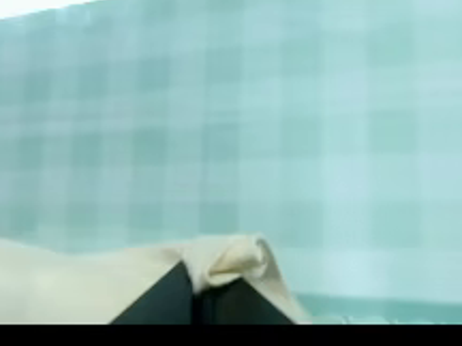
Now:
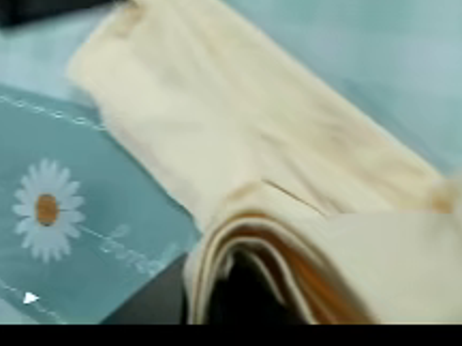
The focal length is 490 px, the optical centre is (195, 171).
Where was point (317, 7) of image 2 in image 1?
[107, 151]
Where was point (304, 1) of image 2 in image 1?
[97, 147]
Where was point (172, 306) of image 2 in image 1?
on the gripper
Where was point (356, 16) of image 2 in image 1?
[135, 153]
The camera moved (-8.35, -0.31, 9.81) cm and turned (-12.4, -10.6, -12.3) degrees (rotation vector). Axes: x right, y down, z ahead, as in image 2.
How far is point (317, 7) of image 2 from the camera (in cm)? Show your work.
In image 1: (107, 151)
Lens distortion: small
Corrected for the turn = (107, 151) rotated by (12.4, 10.6, 12.3) degrees = (215, 35)
Disparity in x = 215 - 317 = -102 px
Pixels from centre = 215 - 195 = 20 px
Depth = (focal length × move right - pixels from centre × move ahead) / disparity = (490 × (-8.35) - 20 × 9.81) / (-102) = (-4091.5 - 196.2) / (-102) = -4287.7 / (-102) = 42.0 cm
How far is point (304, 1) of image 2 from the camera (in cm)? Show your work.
In image 1: (97, 147)
Lens distortion: small
Corrected for the turn = (97, 147) rotated by (12.4, 10.6, 12.3) degrees = (206, 29)
Disparity in x = 206 - 304 = -98 px
Pixels from centre = 206 - 195 = 11 px
Depth = (focal length × move right - pixels from centre × move ahead) / disparity = (490 × (-8.35) - 11 × 9.81) / (-98) = (-4091.5 - 107.91) / (-98) = -4199.41 / (-98) = 42.9 cm
